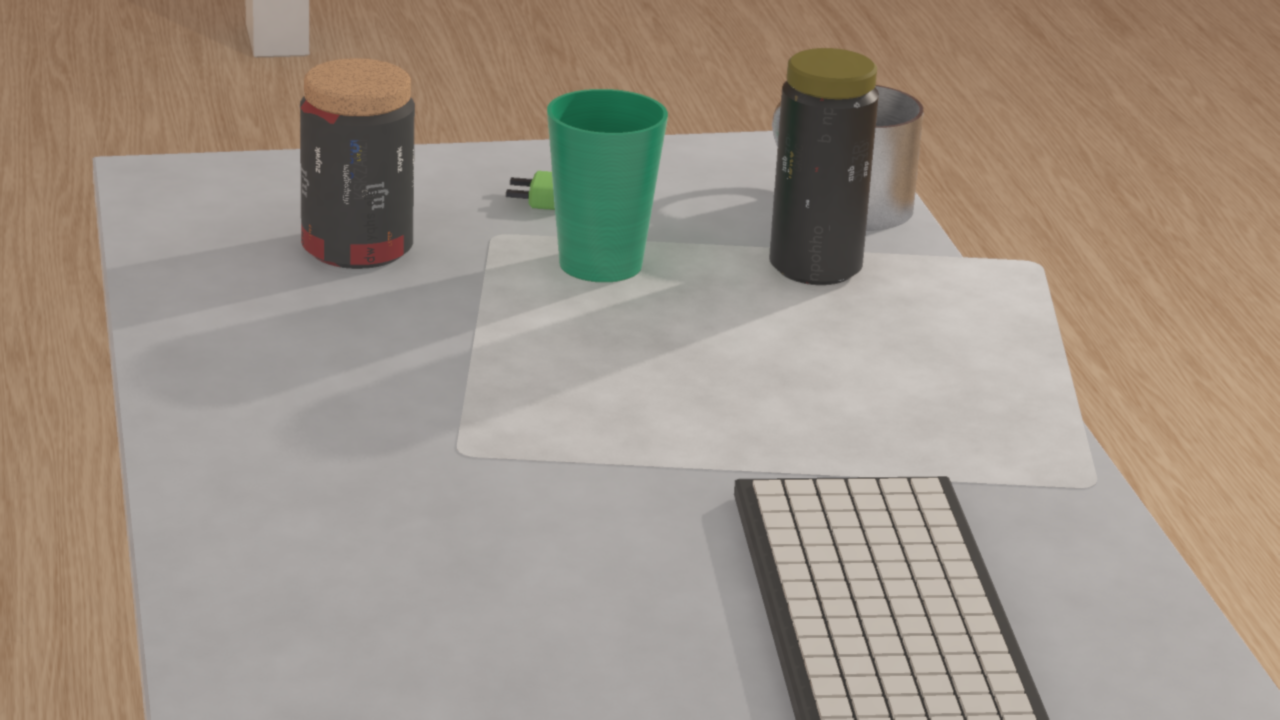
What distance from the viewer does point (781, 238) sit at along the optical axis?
1.920 m

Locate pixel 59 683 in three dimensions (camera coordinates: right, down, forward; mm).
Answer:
(-562, 313, 2699)

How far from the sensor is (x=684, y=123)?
13.277 feet

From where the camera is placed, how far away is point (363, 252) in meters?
1.907

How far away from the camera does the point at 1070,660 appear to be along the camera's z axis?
59.84 inches

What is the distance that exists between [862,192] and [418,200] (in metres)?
0.336

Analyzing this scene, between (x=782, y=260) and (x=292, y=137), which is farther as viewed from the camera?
(x=292, y=137)

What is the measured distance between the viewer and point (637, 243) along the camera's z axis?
6.271 ft

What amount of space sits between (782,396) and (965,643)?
1.046ft

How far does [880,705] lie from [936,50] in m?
3.015

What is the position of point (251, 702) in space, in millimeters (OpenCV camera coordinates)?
(-202, 178, 1448)

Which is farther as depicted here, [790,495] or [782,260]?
[782,260]

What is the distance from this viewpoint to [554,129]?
187.3cm

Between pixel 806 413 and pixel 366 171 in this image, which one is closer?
pixel 806 413

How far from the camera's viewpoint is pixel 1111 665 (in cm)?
151.8

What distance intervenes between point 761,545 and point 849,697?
15.6 cm

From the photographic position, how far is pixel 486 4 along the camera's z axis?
14.612ft

